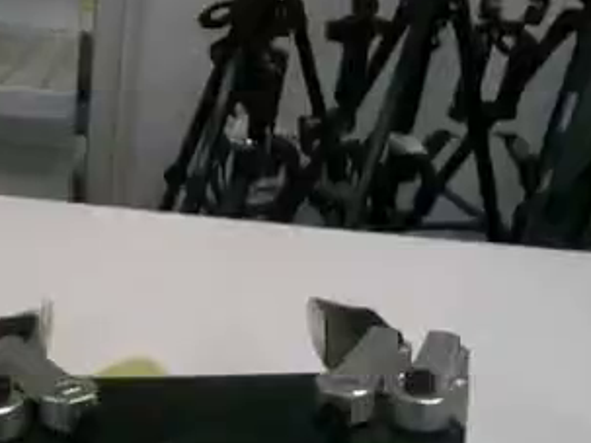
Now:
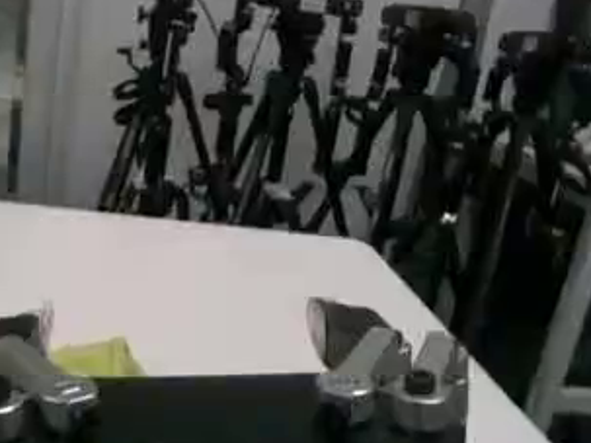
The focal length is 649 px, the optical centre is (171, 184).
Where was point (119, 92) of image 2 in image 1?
[208, 20]
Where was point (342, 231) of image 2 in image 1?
[485, 192]
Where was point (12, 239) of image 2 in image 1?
[110, 283]
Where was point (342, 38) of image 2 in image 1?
out of view
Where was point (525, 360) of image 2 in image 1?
out of view
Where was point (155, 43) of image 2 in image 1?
out of view
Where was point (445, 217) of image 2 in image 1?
out of view
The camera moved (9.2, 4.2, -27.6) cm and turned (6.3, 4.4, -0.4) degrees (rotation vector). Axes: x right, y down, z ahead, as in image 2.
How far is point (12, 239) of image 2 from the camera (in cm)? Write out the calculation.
In image 1: (110, 283)
Lens distortion: small
With the camera's turn undone = (110, 283) rotated by (-6.3, -4.4, 0.4) degrees = (56, 358)
Disparity in y = 358 − 239 = 119 px
Pixels from centre = 358 − 184 = 174 px
Depth = (focal length × move down − pixels from centre × move ahead) ÷ disparity = (649 × 4.2 − 174 × (-27.6)) ÷ 119 = (2725.8 − (-4802.4)) ÷ 119 = 7528.2 ÷ 119 = 63.3 cm
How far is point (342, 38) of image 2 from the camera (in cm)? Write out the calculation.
In image 1: out of view, so can't triangulate
Depth ≈ 141.6 cm
